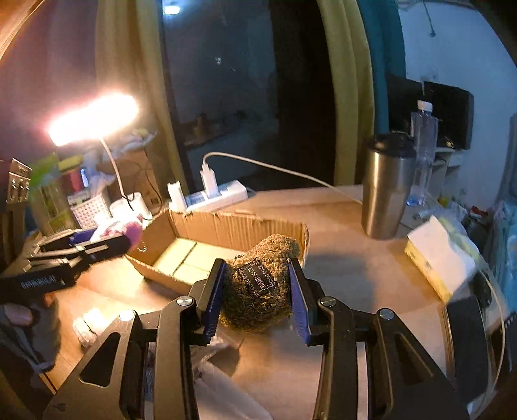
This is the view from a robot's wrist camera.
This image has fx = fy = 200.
The desk lamp at column 112, row 111 is fixed in place. Closer to the camera or farther from it: which way does the black label at column 255, row 274 have to go to reach it?
Farther.
hey, quick one: if someone slid the desk lamp at column 112, row 111 over to the shallow cardboard box at column 178, row 248, would it be getting closer to the camera or farther from it?
Farther.
Okay, so there's the white basket at column 85, row 212. Is the black label at column 255, row 274 farther from the camera than that, or closer?
Closer.
right or left: where does the black label at column 255, row 274 have to go to get to the white basket at column 85, row 212?
Left.
To reach the shallow cardboard box at column 178, row 248, does the white basket at column 85, row 212 need to go left or right, judging by the image?
Right.
in this photo, which way does the desk lamp at column 112, row 111 have to slide to end up at the black label at column 255, row 274: right or left?
Right.
Using the black label at column 255, row 274 as the anchor, which vertical direction in the image is the desk lamp at column 112, row 111? Answer up or down.
Up.
